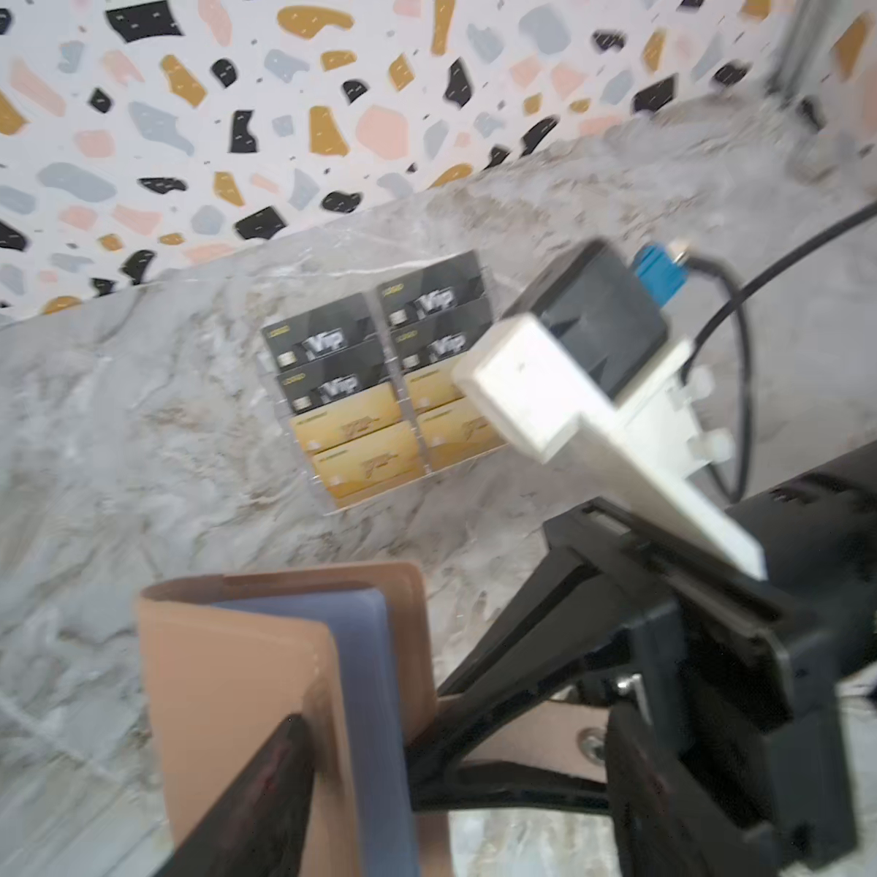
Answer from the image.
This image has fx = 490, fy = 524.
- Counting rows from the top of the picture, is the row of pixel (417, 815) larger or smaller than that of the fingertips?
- Larger
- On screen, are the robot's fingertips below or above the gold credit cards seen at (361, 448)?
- Below
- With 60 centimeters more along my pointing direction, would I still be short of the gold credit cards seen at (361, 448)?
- No
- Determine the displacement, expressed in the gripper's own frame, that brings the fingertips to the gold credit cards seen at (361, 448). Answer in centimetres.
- 8 centimeters to the left / 9 centimeters down / 31 centimeters forward
